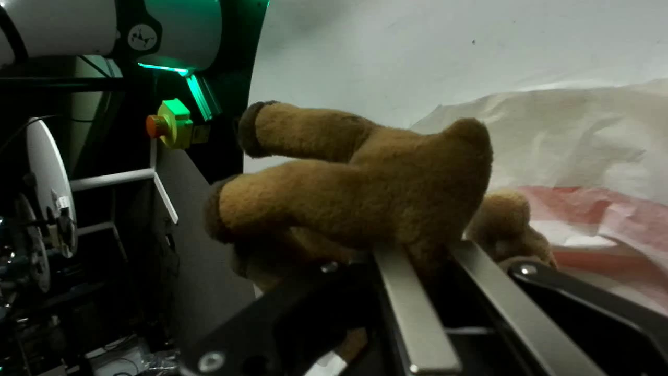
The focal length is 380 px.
I want the one farther from the camera, pixel (640, 71) or pixel (307, 205).
=> pixel (640, 71)
distance camera pixel (293, 85)
Use cm.
=> 36.6
From the camera's viewpoint, is pixel (507, 149) closer in than pixel (321, 128)?
=> no
Is pixel (275, 54) less than 20cm from the camera?
=> no
